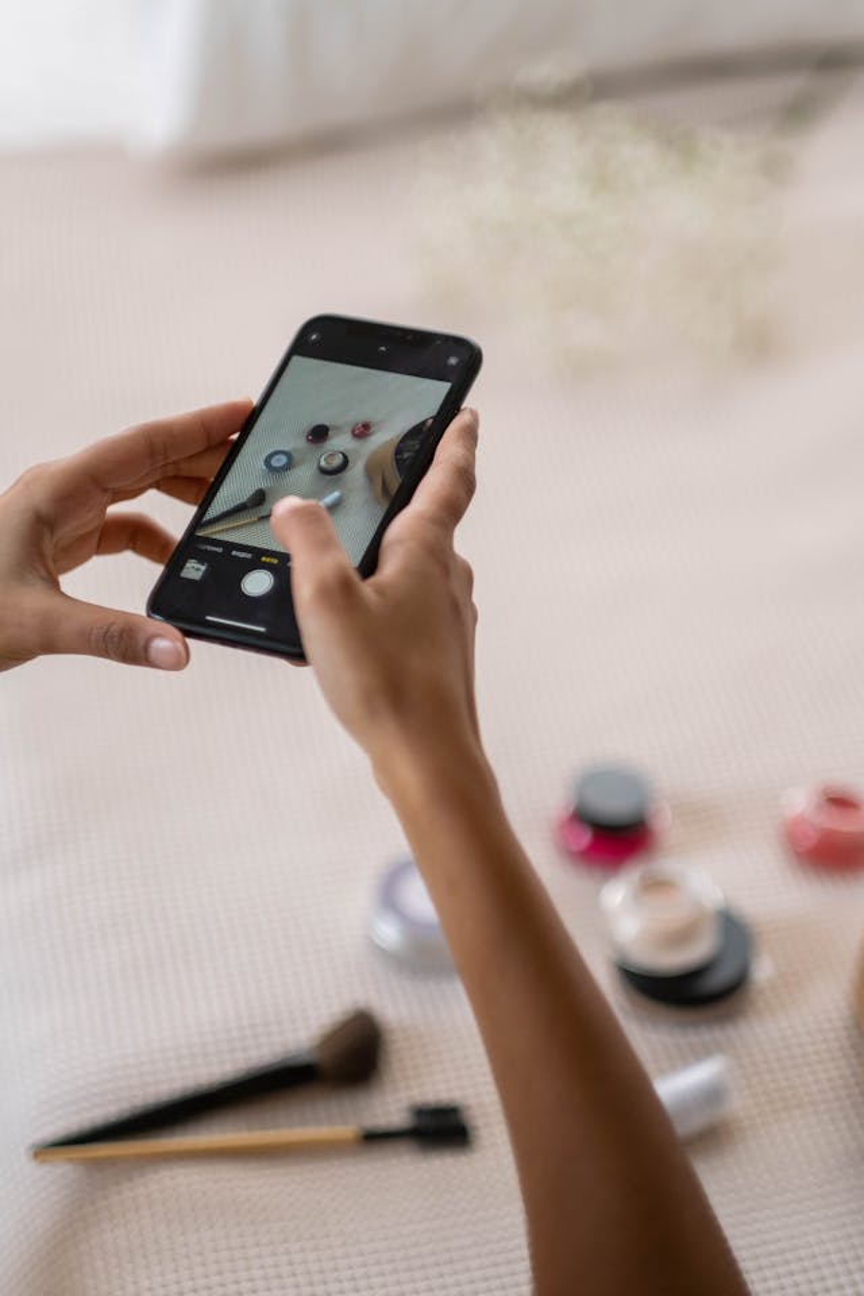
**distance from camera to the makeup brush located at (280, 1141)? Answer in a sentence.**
It's roughly 32.6 inches from the lens.

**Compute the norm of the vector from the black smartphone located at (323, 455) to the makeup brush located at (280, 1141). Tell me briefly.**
~9.9 inches

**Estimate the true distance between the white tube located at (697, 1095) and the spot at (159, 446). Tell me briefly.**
Around 12.4 inches.

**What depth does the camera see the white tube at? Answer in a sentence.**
The camera is 32.9 inches from the white tube.

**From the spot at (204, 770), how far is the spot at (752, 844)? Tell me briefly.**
Straight line: 9.4 inches.

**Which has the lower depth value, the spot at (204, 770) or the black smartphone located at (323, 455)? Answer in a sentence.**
That's the black smartphone located at (323, 455).

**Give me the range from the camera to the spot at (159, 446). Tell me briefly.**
Close to 34.1 inches.

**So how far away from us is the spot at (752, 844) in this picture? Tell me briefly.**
Close to 37.8 inches.

